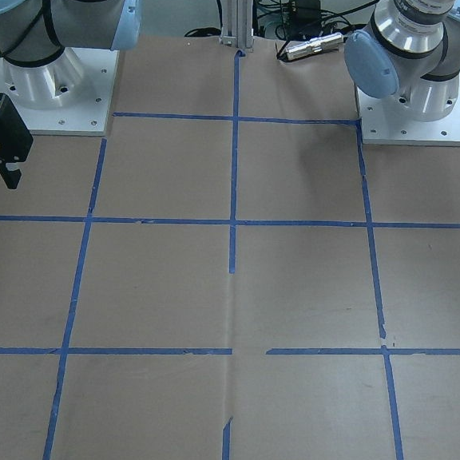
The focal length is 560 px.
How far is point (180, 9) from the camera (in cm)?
229.0
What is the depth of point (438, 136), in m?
1.085
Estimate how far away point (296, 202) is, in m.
1.001
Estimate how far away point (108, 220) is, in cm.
95.9
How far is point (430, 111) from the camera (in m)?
1.082
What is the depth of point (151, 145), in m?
1.045
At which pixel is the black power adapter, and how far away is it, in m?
(307, 4), 2.284 m
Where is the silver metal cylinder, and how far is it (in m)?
(324, 42), 1.183 m
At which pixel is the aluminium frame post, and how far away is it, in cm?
(237, 31), 116.0 cm
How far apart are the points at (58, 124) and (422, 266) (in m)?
0.718
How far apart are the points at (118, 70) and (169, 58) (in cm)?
10.8
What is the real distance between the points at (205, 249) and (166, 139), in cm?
25.4
